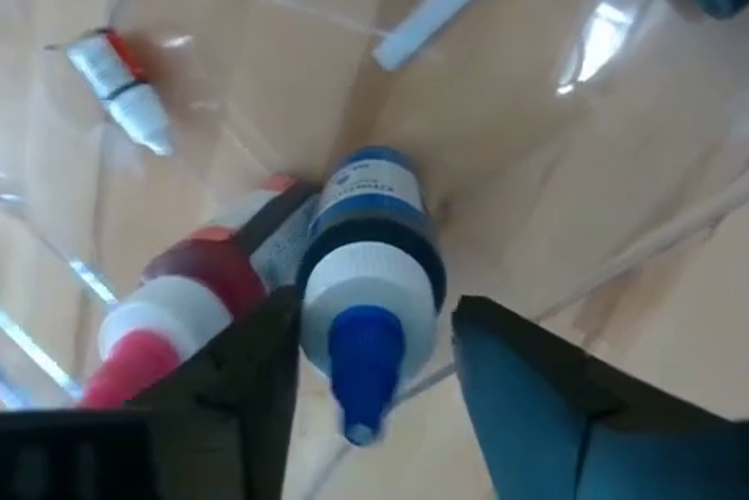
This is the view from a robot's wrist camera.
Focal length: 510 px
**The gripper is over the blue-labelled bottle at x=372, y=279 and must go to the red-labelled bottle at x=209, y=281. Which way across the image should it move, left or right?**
Left.

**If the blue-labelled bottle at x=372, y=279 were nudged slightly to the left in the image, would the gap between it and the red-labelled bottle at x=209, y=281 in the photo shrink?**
Yes.

